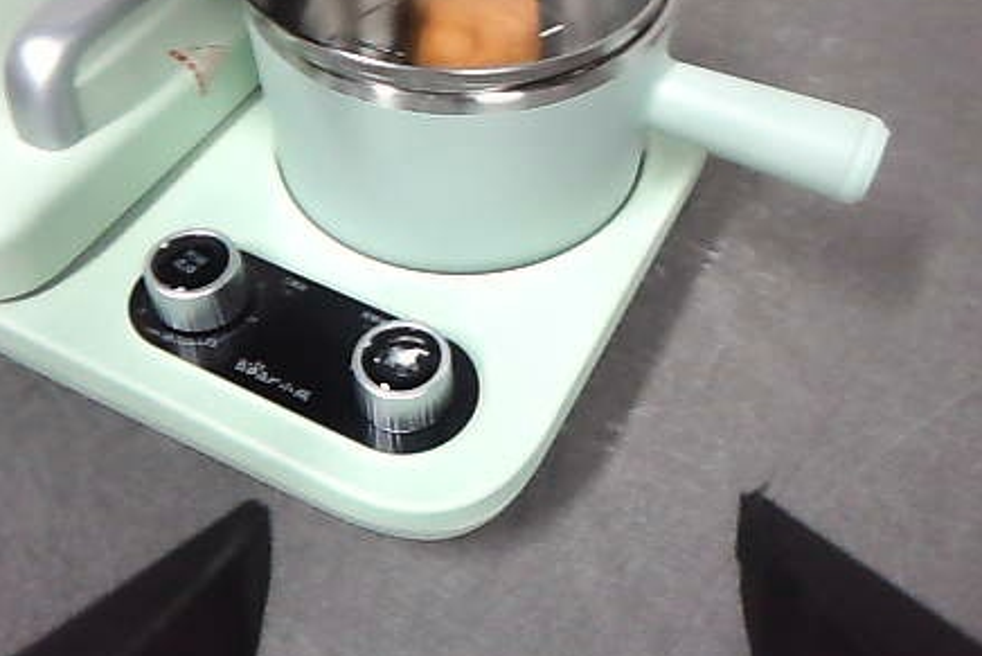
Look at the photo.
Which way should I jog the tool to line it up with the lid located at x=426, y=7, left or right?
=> The side of the gripper that the lid located at x=426, y=7 is on is the left.
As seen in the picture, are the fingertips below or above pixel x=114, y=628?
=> The fingertips appear above pixel x=114, y=628 in the picture.
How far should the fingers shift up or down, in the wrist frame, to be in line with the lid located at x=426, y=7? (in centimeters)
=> In the tool frame, the up-or-down offset from the tool line to the lid located at x=426, y=7 is 3.4 cm up.
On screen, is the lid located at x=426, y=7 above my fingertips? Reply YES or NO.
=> YES.
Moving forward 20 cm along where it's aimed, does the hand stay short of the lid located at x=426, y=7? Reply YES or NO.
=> YES
